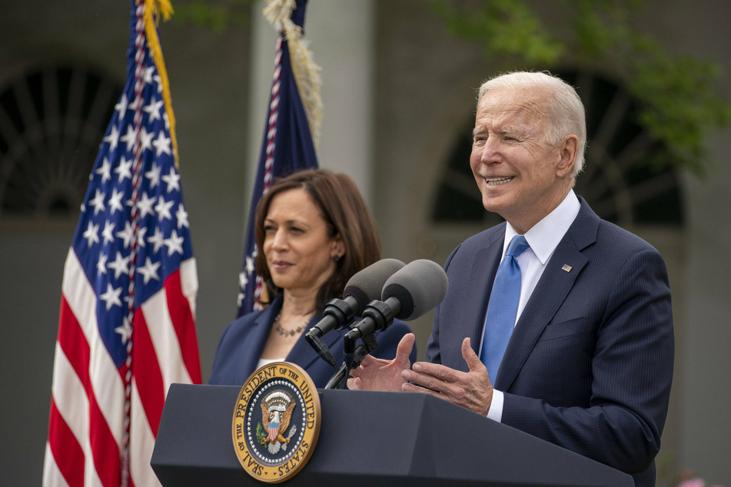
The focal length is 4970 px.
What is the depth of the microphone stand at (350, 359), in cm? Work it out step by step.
Opposite edges: (352, 329), (328, 389)
Actual size parallel to the image plane ≈ 10.3 cm
Size in the image = √((352 - 328)² + (389 - 329)²) = 65 px
Distance = focal length · actual size / size in the image = 4970 · 10.3 / 65 = 787.6 cm
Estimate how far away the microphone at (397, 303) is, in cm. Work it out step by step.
Opposite edges: (346, 336), (444, 270)
Actual size parallel to the image plane ≈ 18.9 cm
Size in the image = √((444 - 346)² + (336 - 270)²) = 118 px
Distance = focal length · actual size / size in the image = 4970 · 18.9 / 118 = 796.0 cm
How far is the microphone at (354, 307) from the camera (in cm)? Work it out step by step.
Opposite edges: (392, 258), (325, 361)
Actual size parallel to the image plane ≈ 19.8 cm
Size in the image = √((392 - 325)² + (361 - 258)²) = 123 px
Distance = focal length · actual size / size in the image = 4970 · 19.8 / 123 = 800.0 cm
